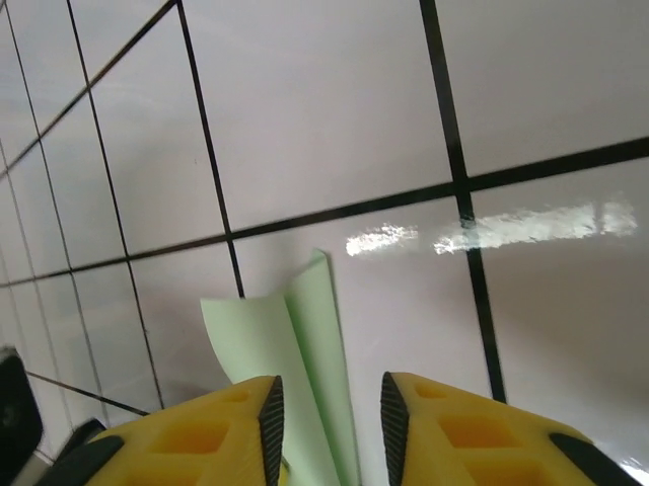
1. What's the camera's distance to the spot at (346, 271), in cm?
Approx. 13.1 cm
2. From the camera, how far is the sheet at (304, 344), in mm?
Approx. 149 mm
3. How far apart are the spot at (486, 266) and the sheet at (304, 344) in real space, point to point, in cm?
Approx. 7.5 cm
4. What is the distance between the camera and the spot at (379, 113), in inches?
Approx. 4.5 in
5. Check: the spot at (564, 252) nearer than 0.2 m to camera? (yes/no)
Yes
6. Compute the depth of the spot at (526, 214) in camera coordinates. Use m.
Approx. 0.094 m
